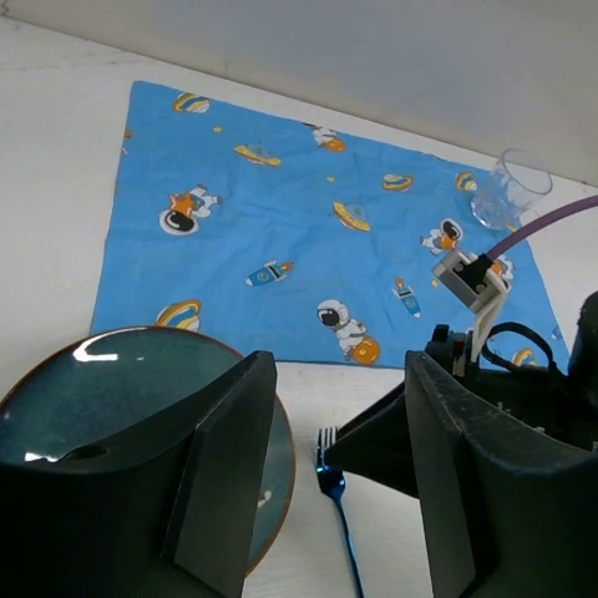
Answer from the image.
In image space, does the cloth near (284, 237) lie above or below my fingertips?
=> Above.
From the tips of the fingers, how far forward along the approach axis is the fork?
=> ~59 mm.
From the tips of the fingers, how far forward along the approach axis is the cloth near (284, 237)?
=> ~318 mm.
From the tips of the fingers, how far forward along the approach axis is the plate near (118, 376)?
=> ~114 mm.
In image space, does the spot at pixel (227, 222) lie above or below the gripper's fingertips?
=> Above.
